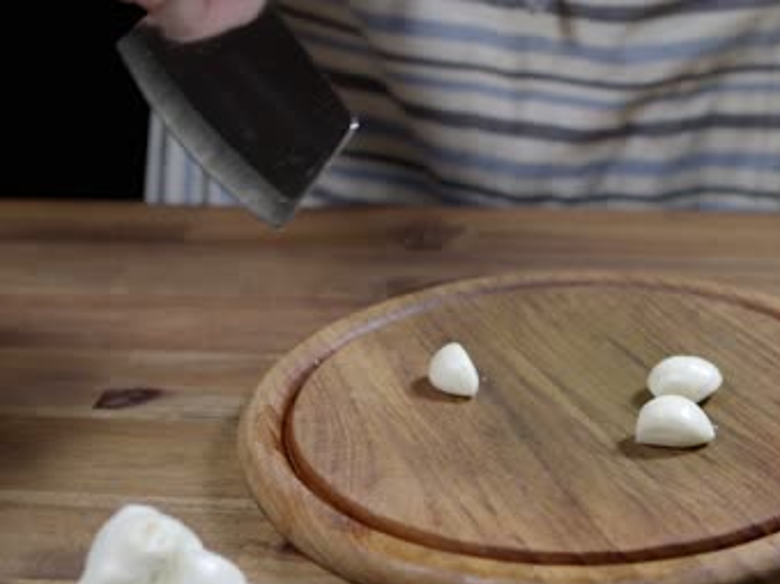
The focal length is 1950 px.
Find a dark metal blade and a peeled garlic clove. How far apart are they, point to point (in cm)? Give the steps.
Dark metal blade: pixel (245, 109), depth ~ 80.5 cm
Peeled garlic clove: pixel (673, 424), depth ~ 68.0 cm
Offset across the image ~ 20.8 cm
Depth offset = 80.5 - 68.0 = 12.5 cm
Total distance = sqrt(offset across the image**2 + depth offset**2) = sqrt(20.8**2 + 12.5**2) = 24.3 cm
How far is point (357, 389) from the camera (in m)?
0.730
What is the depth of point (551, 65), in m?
1.010
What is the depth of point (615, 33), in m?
1.002
